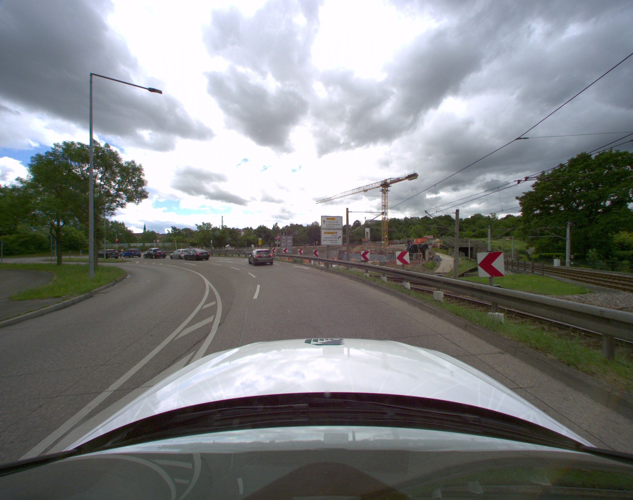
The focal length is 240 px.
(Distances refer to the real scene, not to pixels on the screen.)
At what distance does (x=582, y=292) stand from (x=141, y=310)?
1987 centimetres

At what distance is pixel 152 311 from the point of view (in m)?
6.41

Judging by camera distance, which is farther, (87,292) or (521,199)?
(521,199)

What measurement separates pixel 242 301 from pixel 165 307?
2.07 m

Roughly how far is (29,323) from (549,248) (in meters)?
95.2

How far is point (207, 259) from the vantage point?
32.3 metres

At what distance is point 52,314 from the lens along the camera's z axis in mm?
6368

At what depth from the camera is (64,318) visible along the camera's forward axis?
19.8ft

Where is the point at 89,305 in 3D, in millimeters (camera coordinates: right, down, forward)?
(-7384, 1782, 7541)

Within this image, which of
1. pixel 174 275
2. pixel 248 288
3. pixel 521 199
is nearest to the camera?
pixel 248 288

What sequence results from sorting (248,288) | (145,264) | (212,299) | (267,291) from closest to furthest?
(212,299) < (267,291) < (248,288) < (145,264)

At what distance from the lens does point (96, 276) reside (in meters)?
13.9

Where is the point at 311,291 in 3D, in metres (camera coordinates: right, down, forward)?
(-0.36, 1.51, 8.47)

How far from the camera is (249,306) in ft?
21.4

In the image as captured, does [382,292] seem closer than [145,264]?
Yes

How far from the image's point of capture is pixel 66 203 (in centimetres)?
1792

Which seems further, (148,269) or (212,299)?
(148,269)

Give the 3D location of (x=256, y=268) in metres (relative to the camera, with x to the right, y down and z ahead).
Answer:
(-5.34, 1.61, 19.51)

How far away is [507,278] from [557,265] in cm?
2569

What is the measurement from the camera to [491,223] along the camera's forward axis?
127ft

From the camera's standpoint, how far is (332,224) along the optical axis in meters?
18.7

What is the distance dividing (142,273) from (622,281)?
117 feet

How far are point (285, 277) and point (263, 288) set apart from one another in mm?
3766
